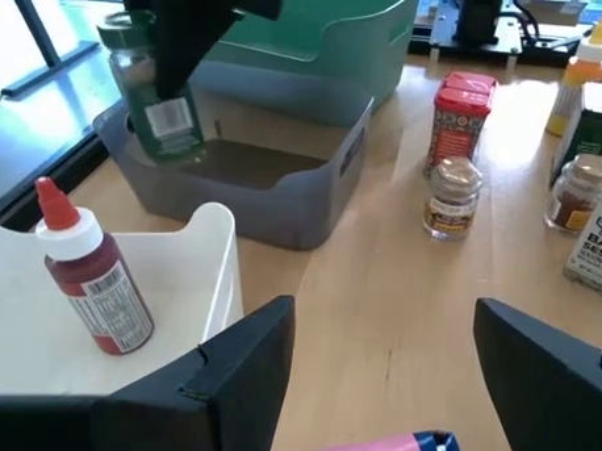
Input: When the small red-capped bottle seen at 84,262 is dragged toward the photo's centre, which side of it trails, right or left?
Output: left
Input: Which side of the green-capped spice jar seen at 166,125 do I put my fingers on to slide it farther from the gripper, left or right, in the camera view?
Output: right
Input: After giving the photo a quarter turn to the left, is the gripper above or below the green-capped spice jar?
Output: above
